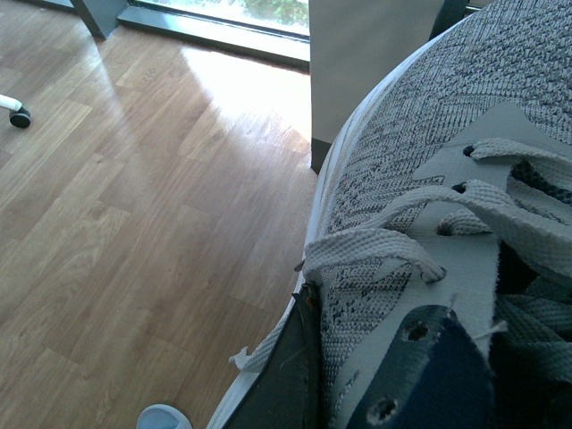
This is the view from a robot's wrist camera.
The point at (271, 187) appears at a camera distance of 85.4 cm.
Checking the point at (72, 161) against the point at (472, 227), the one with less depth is the point at (472, 227).
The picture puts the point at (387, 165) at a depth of 10.8 cm.
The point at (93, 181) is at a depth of 89.9 cm.
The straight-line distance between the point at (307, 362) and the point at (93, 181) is 97.2 cm.
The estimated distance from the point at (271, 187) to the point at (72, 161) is 54.1 cm.
